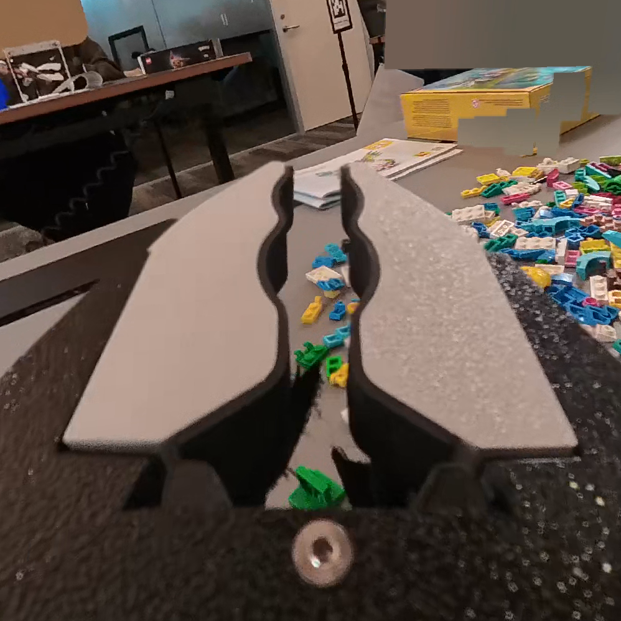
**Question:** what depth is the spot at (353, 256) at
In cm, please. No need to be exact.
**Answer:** 10 cm

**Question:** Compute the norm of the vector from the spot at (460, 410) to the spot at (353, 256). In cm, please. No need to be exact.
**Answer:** 4 cm

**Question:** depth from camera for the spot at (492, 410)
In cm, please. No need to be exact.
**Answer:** 7 cm

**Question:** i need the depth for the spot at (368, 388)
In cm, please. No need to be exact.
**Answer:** 7 cm

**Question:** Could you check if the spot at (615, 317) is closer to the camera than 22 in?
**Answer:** yes

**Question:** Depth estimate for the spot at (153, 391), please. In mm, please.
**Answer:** 74 mm

